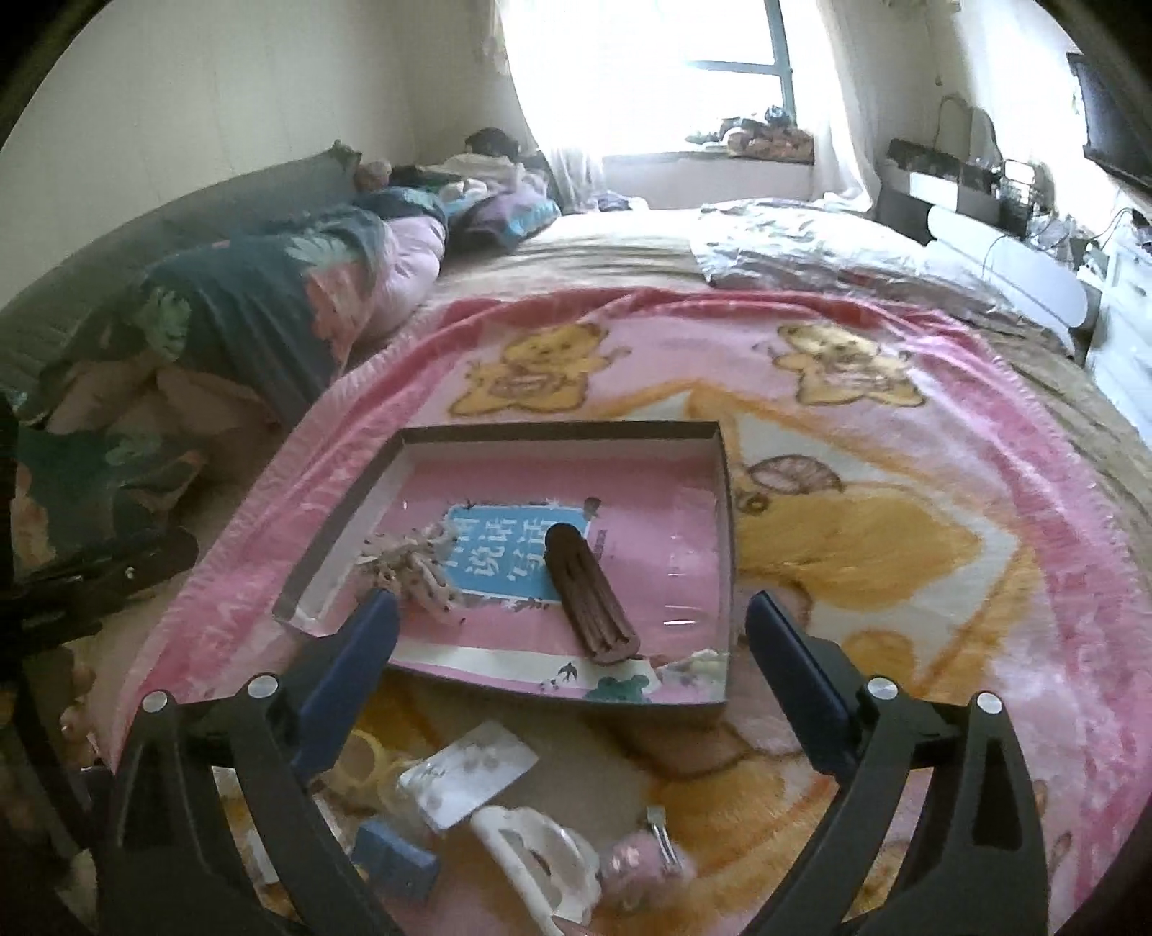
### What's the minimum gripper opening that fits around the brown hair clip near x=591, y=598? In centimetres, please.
3.3 centimetres

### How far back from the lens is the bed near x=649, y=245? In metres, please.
0.963 metres

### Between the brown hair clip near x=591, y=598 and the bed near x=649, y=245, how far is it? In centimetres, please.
95.6 centimetres

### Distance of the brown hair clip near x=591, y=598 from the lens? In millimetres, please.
264 millimetres

